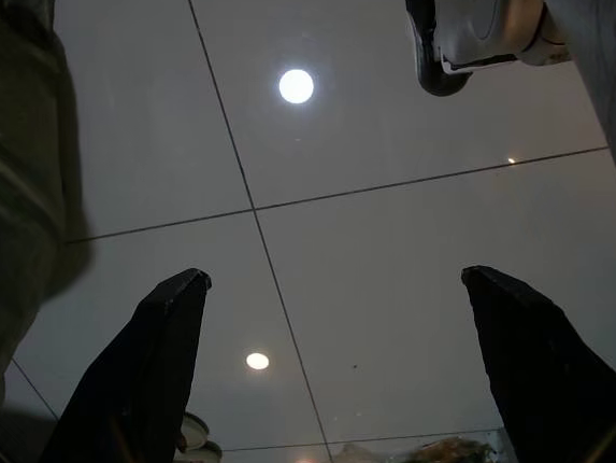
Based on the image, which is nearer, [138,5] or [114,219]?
[138,5]

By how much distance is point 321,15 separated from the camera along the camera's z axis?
54.3 cm

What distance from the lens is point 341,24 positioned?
54.6 centimetres

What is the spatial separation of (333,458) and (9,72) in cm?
93.8

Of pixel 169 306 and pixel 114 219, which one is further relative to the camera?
pixel 114 219

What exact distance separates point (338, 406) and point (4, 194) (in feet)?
2.308

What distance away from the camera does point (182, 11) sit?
0.546 metres

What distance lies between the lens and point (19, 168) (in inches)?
20.82

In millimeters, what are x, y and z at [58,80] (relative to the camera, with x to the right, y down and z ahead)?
(-345, -209, 590)

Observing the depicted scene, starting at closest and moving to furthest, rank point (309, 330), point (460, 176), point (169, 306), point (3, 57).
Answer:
point (169, 306)
point (3, 57)
point (460, 176)
point (309, 330)

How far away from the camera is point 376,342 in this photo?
2.665ft

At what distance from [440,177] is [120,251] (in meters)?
0.533

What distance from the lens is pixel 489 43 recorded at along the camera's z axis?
25.9 centimetres

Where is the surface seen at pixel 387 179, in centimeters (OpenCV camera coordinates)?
(11.8, -7.8, 64.5)

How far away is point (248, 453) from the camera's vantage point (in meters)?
0.981

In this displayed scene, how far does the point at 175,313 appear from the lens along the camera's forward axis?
0.278 feet

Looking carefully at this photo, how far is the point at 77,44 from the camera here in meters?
0.570

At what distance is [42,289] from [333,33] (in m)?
0.533

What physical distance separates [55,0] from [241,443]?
0.891 metres

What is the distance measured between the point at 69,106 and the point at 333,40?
1.265ft

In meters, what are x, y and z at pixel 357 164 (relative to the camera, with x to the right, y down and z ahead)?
(0.072, -0.099, 0.636)

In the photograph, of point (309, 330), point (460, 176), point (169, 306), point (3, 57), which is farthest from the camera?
point (309, 330)

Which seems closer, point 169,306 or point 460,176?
point 169,306
